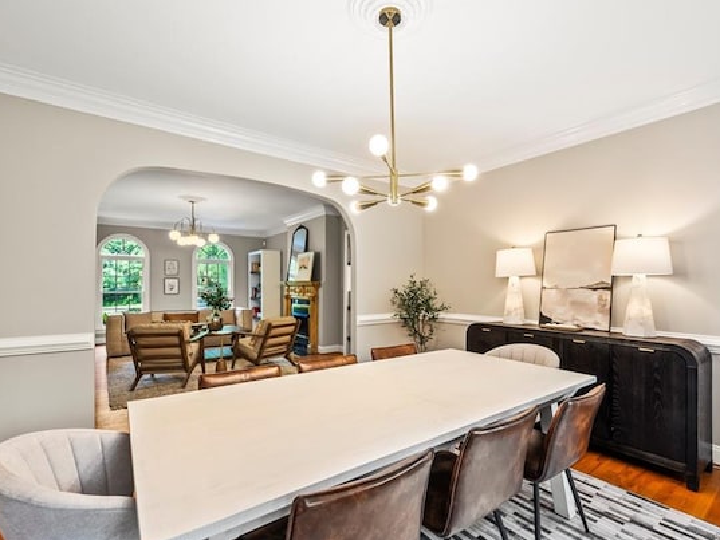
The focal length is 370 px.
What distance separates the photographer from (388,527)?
1.06 m

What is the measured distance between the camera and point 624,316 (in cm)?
298

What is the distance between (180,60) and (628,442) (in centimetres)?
403

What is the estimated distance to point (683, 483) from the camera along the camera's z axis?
2368 millimetres

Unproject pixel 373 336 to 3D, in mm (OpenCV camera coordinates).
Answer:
(171, 811, 4478)

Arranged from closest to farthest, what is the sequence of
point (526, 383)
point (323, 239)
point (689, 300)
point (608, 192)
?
1. point (526, 383)
2. point (689, 300)
3. point (608, 192)
4. point (323, 239)

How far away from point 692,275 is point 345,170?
3.30 metres

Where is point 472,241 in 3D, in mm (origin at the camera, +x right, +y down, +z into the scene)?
(1334, -329, 4332)

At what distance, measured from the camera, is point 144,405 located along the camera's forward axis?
1733 millimetres

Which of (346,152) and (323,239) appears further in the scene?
(323,239)

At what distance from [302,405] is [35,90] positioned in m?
2.92

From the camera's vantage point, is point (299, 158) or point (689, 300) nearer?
point (689, 300)

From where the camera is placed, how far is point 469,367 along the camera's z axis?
2.40 meters

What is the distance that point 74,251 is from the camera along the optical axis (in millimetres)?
2842

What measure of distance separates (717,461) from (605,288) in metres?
1.40

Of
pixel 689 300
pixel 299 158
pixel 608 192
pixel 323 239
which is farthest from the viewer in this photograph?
pixel 323 239

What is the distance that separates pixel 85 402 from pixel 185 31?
8.69 ft

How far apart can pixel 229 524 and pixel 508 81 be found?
114 inches

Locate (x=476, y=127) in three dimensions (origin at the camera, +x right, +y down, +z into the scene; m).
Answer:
(1.08, -1.30, 3.38)

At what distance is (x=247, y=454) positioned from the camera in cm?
121

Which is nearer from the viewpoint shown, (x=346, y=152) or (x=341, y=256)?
(x=346, y=152)

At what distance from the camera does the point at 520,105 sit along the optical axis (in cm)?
294

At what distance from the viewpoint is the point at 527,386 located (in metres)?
1.95
